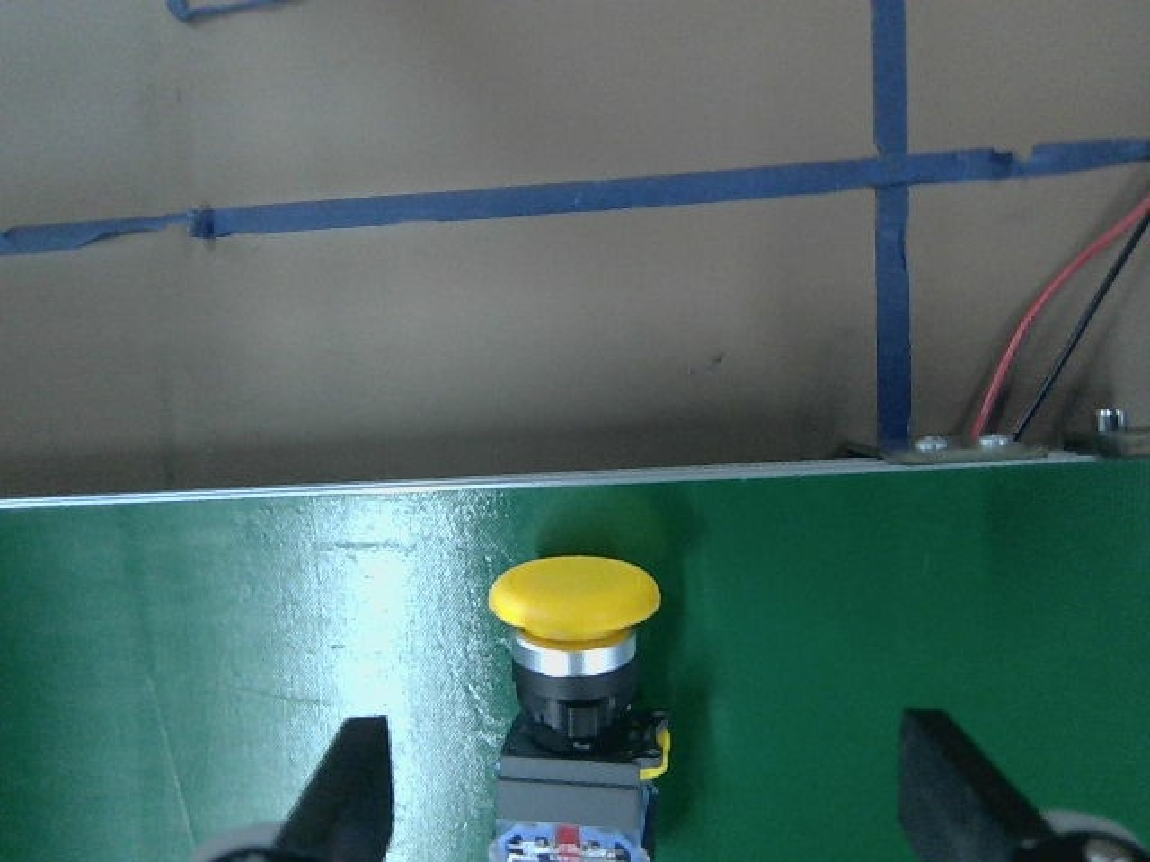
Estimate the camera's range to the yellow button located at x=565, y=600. About 0.199 m.
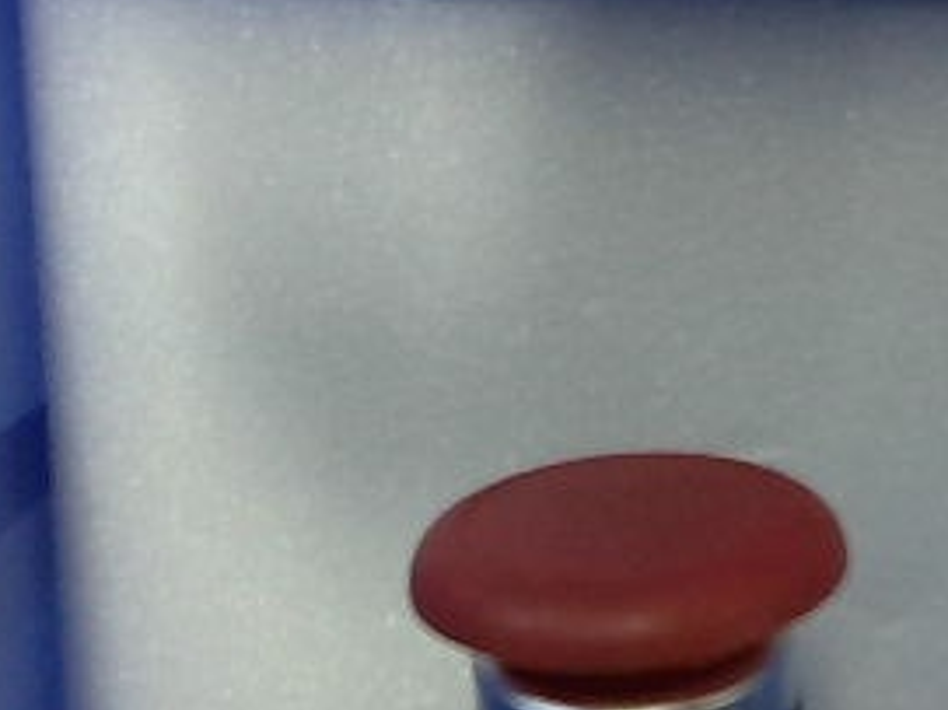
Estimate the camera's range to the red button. About 0.143 m.
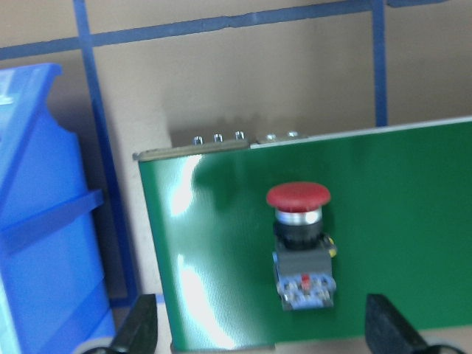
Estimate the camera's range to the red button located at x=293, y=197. About 0.223 m.
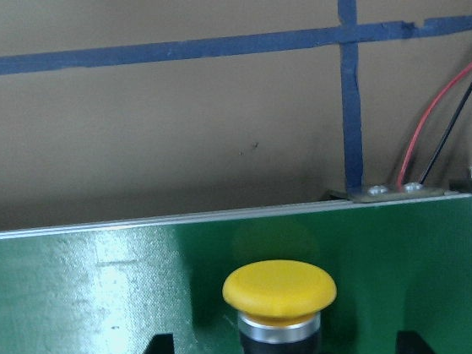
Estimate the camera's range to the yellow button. About 0.142 m.
